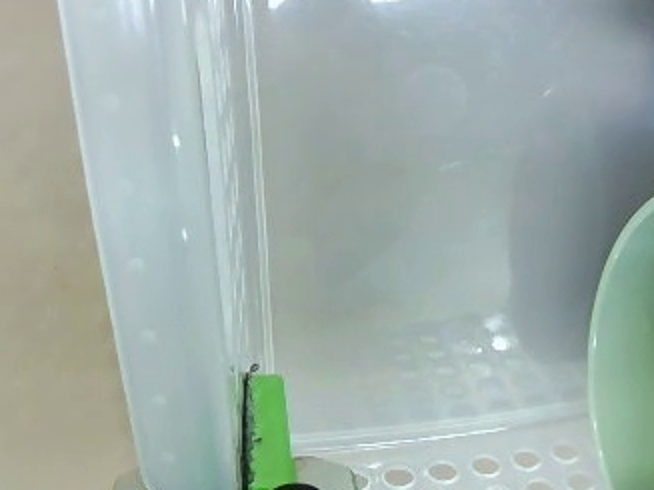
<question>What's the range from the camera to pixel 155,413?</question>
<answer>3.5 inches</answer>
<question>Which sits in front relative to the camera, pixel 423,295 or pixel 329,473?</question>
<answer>Pixel 329,473</answer>
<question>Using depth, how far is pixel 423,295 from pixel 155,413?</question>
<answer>5.3 inches</answer>
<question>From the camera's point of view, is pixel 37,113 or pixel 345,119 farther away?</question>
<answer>Pixel 345,119</answer>
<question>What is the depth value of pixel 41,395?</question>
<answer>8.0 inches</answer>
